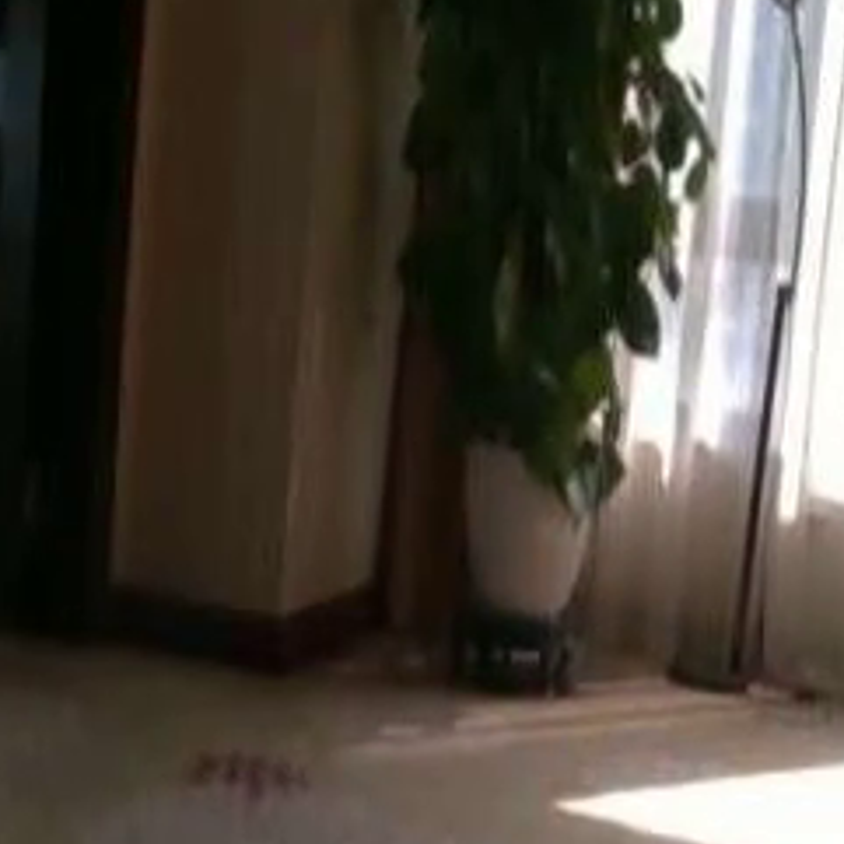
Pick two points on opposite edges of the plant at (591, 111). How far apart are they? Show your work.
Real size: about 64.5 cm
Edges: (412, 118), (699, 107)
Apparent size = sqrt((699 - 412)^2 + (118 - 107)^2) = 287 px
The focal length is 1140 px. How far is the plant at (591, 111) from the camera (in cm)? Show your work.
Depth = focal length * real size / apparent size = 1140 * 64.5 / 287 = 256.2 cm
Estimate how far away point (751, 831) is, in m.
1.951
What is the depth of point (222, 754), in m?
1.950
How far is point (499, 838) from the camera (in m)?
1.773
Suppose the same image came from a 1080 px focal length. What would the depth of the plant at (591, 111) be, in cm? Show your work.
Depth = focal length * real size / apparent size = 1080 * 64.5 / 287 = 242.7 cm
